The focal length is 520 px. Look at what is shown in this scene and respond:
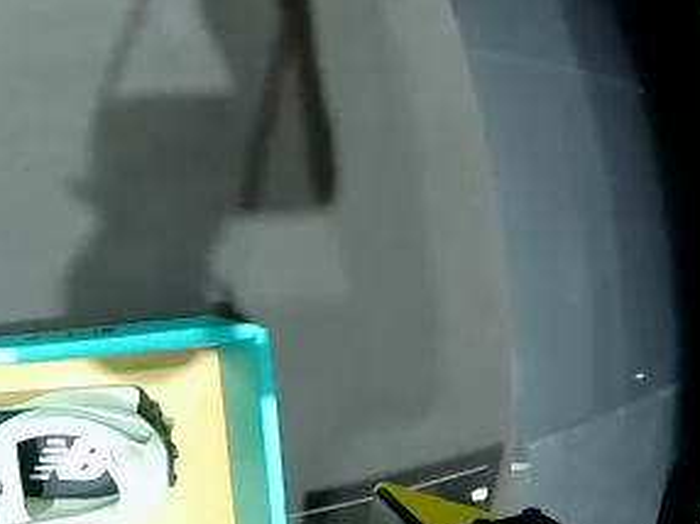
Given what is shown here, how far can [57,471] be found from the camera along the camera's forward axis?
0.288 m

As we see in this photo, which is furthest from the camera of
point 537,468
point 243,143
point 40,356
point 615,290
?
point 615,290

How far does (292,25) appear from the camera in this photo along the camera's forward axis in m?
0.436

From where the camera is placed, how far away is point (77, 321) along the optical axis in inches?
13.64

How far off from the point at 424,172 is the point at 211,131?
19.5 centimetres

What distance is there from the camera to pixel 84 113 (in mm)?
360

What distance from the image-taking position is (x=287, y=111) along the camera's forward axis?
0.426 metres

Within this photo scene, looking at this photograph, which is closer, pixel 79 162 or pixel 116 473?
pixel 116 473

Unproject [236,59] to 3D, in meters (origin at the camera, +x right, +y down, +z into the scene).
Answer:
(-0.089, -0.174, 0.412)

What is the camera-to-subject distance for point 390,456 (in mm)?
439

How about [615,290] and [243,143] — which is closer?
[243,143]

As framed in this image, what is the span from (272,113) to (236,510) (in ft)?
1.071

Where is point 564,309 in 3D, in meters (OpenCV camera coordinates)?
(0.685, 0.132, 1.534)

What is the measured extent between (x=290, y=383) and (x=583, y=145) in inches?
62.40

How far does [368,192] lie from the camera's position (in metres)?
0.448

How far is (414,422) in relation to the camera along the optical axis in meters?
0.451

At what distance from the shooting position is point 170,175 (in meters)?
0.383

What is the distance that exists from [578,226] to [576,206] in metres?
0.062

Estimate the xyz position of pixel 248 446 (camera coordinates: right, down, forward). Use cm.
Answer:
(-6.1, 11.7, 31.1)

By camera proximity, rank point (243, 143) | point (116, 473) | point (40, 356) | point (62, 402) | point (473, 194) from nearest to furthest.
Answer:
1. point (40, 356)
2. point (116, 473)
3. point (62, 402)
4. point (243, 143)
5. point (473, 194)

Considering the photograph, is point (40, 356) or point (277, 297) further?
point (277, 297)

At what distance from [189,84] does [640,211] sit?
1.827m

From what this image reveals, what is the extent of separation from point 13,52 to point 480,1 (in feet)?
5.071
